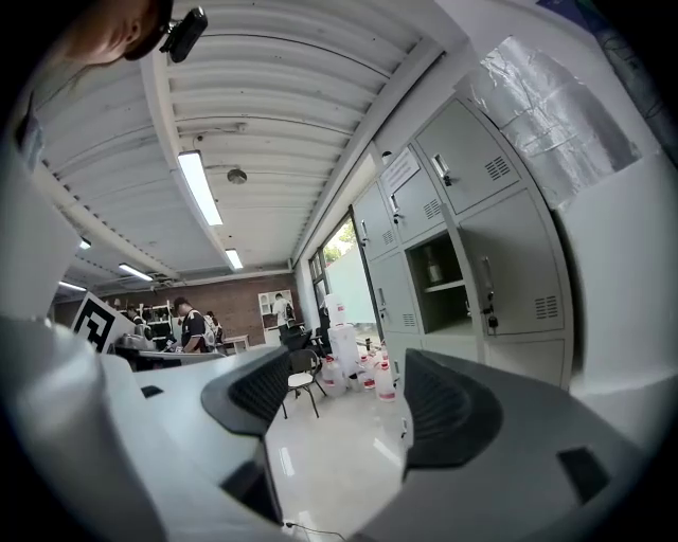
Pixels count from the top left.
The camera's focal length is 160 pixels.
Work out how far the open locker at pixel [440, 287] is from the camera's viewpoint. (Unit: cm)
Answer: Approx. 64.6 cm.
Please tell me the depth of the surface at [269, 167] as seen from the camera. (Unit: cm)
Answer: Approx. 162.3 cm.
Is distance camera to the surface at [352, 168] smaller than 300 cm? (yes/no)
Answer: Yes.
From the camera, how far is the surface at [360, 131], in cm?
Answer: Approx. 132.6 cm.
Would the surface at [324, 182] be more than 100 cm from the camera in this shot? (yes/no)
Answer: Yes.
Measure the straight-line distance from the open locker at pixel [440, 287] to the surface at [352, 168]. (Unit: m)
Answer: Approx. 1.741 m.
